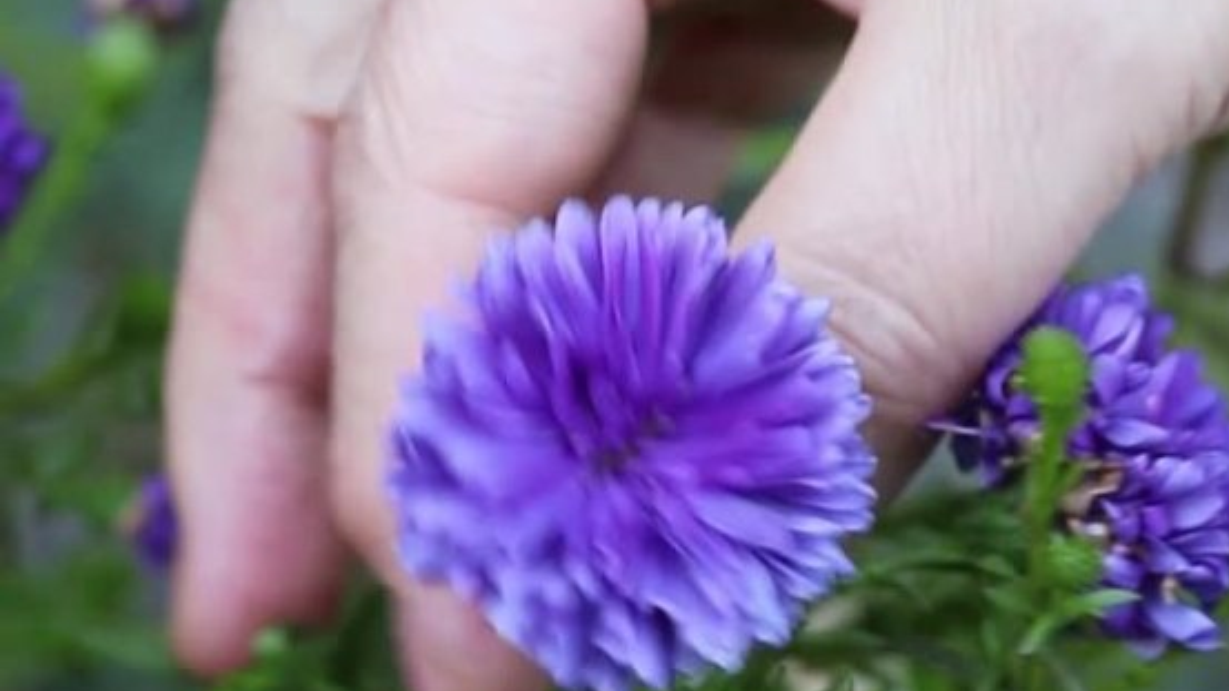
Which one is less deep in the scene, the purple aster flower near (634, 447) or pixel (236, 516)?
The purple aster flower near (634, 447)
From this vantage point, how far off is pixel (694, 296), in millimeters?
About 357 millimeters
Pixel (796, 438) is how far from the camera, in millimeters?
About 355 millimeters
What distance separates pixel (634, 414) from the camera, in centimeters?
About 35.8 centimeters
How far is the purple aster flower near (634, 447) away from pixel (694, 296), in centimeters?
About 1.4 centimeters
